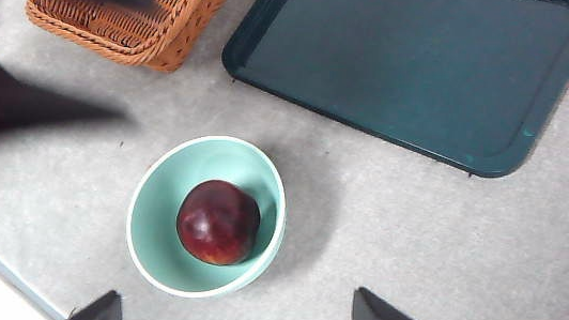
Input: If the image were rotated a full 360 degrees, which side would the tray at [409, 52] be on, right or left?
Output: right
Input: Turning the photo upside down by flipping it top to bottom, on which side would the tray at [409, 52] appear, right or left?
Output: right
